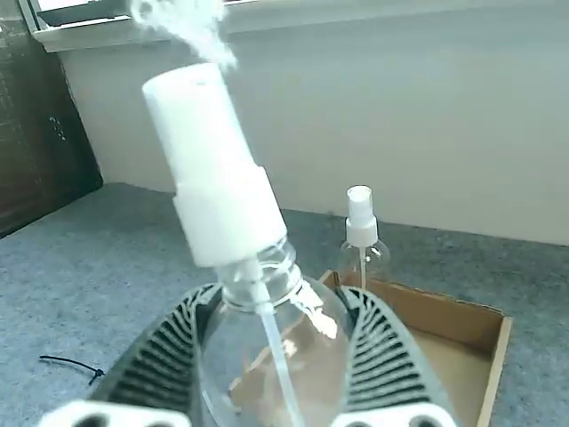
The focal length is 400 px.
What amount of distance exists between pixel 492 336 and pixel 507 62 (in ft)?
0.841

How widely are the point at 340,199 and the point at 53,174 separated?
1.611 ft

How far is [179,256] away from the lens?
1.669 feet

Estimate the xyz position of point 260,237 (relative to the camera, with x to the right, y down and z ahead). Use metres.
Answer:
(-0.008, 0.006, 0.092)

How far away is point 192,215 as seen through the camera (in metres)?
0.089

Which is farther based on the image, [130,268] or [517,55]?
[130,268]

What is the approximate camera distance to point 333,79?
1.548ft

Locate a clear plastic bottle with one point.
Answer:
(267, 347)

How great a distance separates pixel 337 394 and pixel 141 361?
0.047m

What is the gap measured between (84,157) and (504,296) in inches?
27.23

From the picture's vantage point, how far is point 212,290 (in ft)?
0.367

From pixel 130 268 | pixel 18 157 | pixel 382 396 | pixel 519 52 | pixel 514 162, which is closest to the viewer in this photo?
pixel 382 396

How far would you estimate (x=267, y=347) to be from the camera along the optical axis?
98 millimetres

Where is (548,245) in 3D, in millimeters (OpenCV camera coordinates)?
(273, 35, 433)

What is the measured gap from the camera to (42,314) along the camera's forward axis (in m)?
0.440

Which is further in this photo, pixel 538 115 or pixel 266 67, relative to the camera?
pixel 266 67

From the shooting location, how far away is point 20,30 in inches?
23.65

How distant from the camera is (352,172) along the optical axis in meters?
0.515
